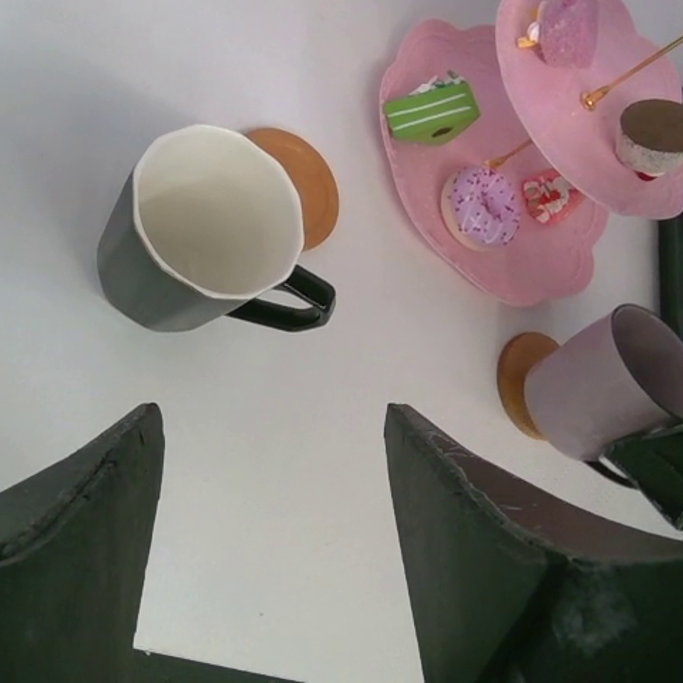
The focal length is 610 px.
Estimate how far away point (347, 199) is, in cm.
45.4
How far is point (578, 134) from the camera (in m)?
0.427
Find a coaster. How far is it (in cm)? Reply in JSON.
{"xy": [305, 155], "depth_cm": 43.8}
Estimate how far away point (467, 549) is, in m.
0.085
